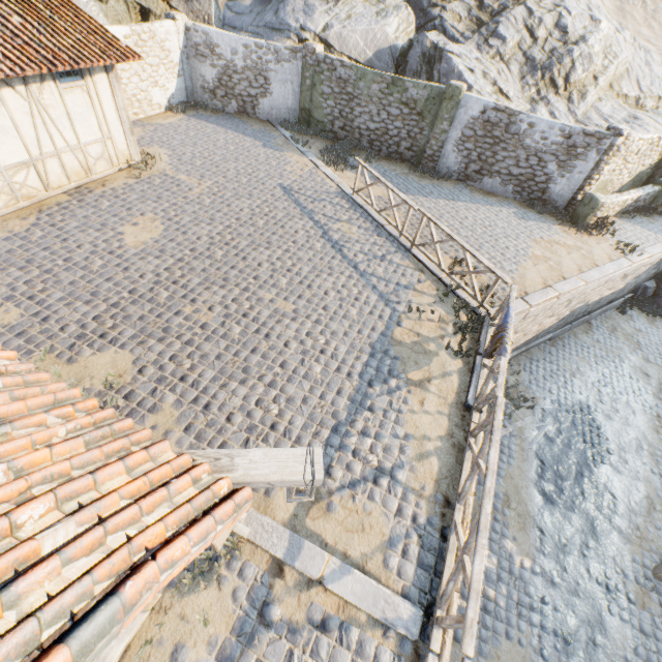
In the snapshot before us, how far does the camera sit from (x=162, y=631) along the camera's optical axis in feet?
13.2

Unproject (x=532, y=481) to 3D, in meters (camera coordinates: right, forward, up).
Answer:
(5.72, 9.41, -4.28)

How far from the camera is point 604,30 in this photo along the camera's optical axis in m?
18.3

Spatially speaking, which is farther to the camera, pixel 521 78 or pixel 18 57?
pixel 521 78

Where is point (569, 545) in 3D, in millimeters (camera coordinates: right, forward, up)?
(6072, 8430, -5466)

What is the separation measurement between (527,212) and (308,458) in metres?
14.8

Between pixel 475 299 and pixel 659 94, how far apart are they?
22.7 meters

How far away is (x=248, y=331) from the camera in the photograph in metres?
7.32

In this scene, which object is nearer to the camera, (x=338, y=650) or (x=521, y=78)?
(x=338, y=650)

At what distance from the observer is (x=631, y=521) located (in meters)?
9.06

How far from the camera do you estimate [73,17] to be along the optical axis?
897 cm

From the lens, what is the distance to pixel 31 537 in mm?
1511

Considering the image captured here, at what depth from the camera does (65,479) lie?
6.29 ft

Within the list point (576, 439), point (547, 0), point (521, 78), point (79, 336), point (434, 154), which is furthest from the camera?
point (547, 0)

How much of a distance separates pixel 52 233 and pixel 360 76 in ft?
42.0

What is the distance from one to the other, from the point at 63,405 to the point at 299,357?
4747mm

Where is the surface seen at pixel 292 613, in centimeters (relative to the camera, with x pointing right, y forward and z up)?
(-50, 430, -368)

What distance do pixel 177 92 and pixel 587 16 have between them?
22.3 meters

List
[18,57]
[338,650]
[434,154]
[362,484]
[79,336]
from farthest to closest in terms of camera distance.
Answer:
[434,154] > [18,57] > [79,336] > [362,484] > [338,650]

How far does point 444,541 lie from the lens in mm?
5113

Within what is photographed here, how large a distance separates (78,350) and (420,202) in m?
11.8

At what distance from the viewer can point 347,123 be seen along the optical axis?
15.2 metres
